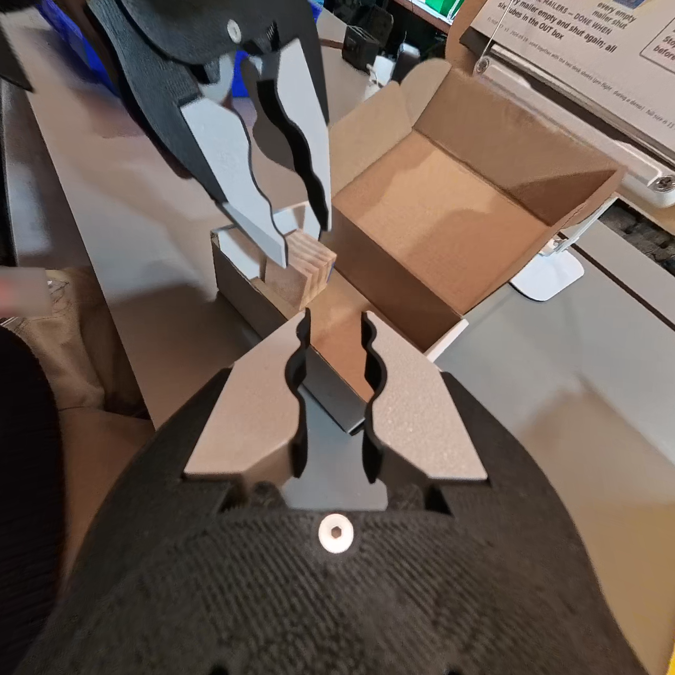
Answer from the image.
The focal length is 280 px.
Q1. Tell me how much more distant the grey table near (547,365) is than the cube near (310,268). In cm, please. Number only.
A1. 7.3

Q2. How far is the surface at (78,115) from me, looking through this camera, in cm? Number only.
A2. 29.3

Q3. For the surface at (339,111) and the printed sheet near (584,55), which is farther from the camera?
A3. surface at (339,111)

Q4. The surface at (22,171) — depth, in cm? Number only.
A4. 54.1

